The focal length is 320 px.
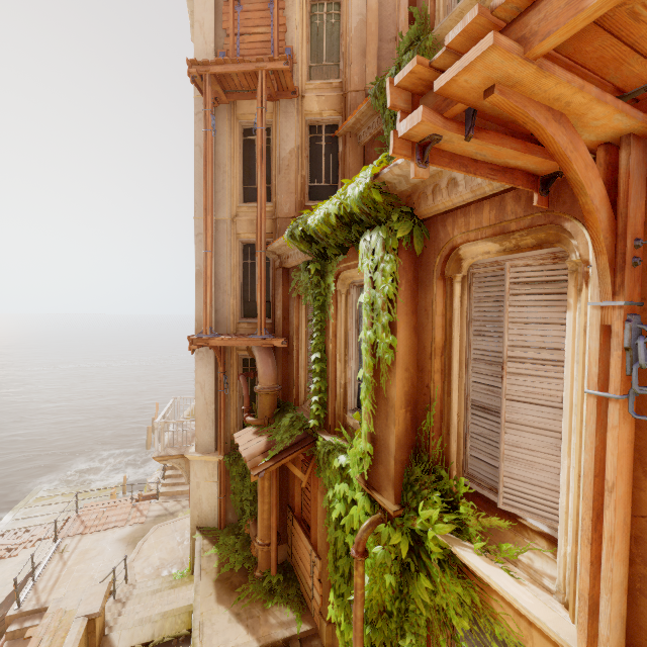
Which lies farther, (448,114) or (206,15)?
(206,15)

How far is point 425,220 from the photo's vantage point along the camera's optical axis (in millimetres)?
4301

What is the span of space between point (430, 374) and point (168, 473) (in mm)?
17904

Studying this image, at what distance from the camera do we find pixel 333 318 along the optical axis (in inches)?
269

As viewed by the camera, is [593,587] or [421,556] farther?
[421,556]

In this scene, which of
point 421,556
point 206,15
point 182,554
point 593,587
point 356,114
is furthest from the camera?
point 182,554

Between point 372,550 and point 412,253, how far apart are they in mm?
4236

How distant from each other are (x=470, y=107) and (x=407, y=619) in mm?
5941

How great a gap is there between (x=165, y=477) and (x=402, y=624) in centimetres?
1642

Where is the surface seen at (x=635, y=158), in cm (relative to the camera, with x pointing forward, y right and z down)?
(220, 212, -112)

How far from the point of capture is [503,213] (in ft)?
10.8

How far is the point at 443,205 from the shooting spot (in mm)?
3865

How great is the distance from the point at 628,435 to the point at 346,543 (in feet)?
16.2

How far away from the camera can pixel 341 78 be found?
407 inches

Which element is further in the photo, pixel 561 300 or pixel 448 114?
pixel 561 300

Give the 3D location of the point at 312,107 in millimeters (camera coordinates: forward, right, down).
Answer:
(10344, -339, -6901)

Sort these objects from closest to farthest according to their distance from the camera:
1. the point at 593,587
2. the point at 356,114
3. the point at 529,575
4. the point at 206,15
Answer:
the point at 593,587 < the point at 529,575 < the point at 356,114 < the point at 206,15

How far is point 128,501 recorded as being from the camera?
1580 centimetres

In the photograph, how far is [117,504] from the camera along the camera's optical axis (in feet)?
51.0

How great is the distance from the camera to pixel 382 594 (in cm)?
468

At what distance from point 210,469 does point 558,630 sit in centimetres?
1003

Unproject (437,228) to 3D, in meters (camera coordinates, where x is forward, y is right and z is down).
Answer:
(4.12, 1.45, -1.20)

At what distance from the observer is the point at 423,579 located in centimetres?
409
